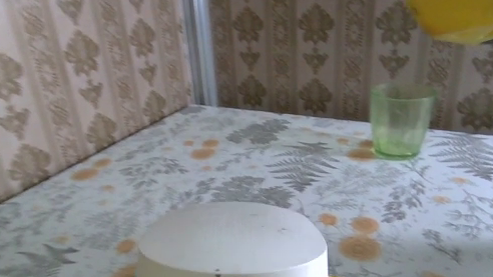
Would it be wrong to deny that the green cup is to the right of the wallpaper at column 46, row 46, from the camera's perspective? Yes
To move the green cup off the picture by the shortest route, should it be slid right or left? Right
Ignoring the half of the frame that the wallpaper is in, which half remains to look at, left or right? Right
